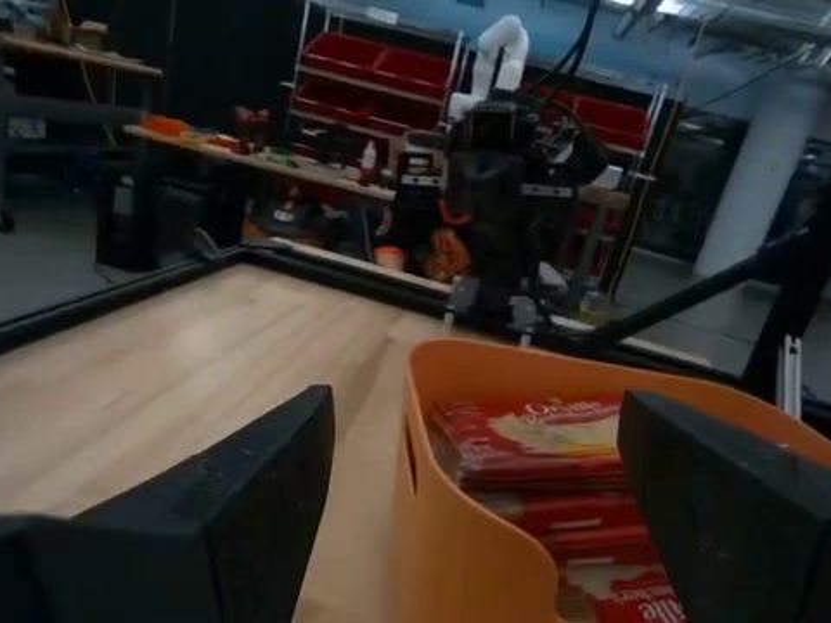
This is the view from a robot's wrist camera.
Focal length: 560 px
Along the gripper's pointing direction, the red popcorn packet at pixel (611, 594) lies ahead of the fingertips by twelve centimetres.
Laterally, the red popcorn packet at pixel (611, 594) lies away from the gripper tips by eight centimetres right.
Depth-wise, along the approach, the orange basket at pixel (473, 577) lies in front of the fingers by seven centimetres.
